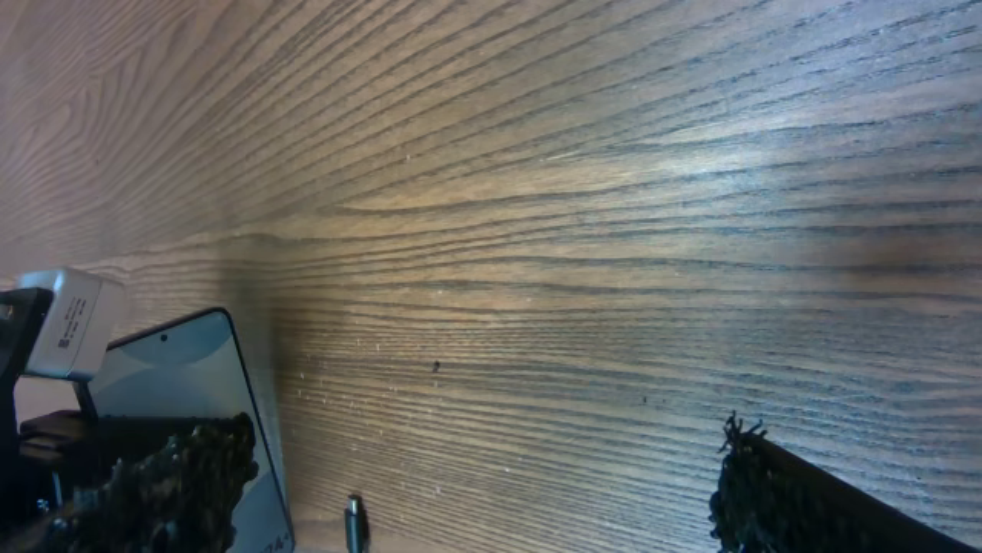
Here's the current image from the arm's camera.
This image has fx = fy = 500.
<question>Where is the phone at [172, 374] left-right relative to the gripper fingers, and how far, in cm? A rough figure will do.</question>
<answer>left 15</answer>
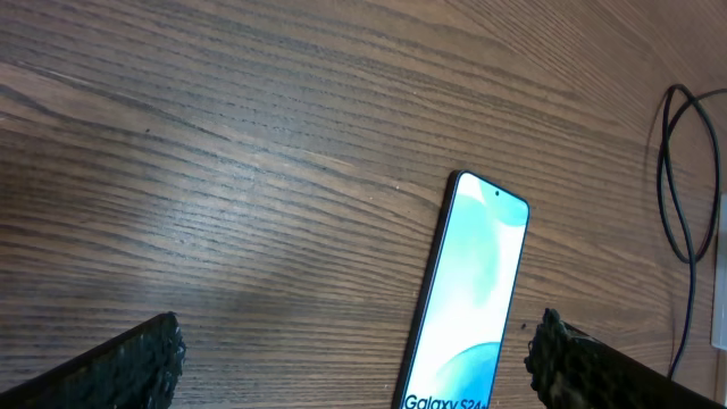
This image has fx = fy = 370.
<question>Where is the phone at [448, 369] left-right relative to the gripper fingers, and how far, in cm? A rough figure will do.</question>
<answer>right 5</answer>
